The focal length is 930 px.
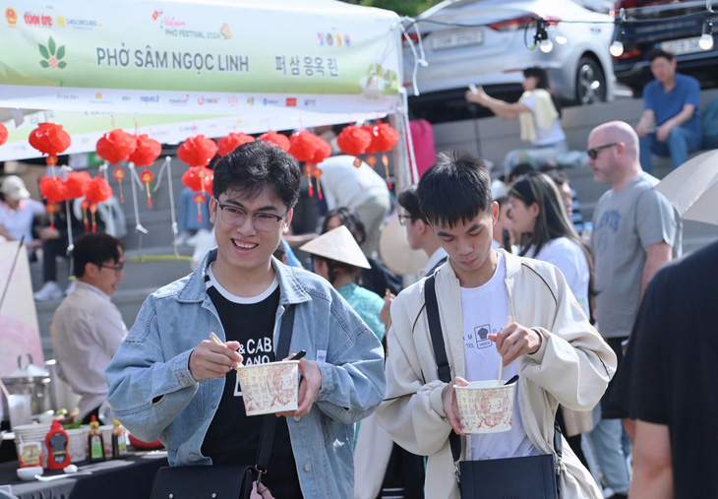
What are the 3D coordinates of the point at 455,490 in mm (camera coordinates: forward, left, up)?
(2971, -311, -773)

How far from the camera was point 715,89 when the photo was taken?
10836 mm

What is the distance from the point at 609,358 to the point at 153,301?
4.83ft

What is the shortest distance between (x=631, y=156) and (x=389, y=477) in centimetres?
277

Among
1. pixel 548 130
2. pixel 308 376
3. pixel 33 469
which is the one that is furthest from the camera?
pixel 548 130

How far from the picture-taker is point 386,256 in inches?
262

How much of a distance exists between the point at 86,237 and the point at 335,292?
368cm

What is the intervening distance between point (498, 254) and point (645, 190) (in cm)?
311

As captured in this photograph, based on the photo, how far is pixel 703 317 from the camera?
5.84 ft

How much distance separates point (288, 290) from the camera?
2842 mm

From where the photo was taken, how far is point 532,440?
294cm

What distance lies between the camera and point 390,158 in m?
12.2

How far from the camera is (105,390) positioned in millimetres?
5852

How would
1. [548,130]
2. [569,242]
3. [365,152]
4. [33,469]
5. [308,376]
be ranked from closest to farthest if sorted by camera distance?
1. [308,376]
2. [33,469]
3. [569,242]
4. [365,152]
5. [548,130]

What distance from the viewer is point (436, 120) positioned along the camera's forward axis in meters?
12.0

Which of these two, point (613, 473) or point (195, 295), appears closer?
point (195, 295)

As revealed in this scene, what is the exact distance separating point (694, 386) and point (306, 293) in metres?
1.36

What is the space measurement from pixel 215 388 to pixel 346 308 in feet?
1.64

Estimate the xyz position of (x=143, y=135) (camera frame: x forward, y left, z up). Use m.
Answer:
(5.84, 1.36, 0.72)

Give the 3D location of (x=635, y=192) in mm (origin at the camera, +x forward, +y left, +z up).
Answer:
(5996, -1792, 369)

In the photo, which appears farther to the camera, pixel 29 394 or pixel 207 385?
pixel 29 394

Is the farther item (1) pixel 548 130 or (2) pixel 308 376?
(1) pixel 548 130

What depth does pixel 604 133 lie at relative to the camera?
629cm
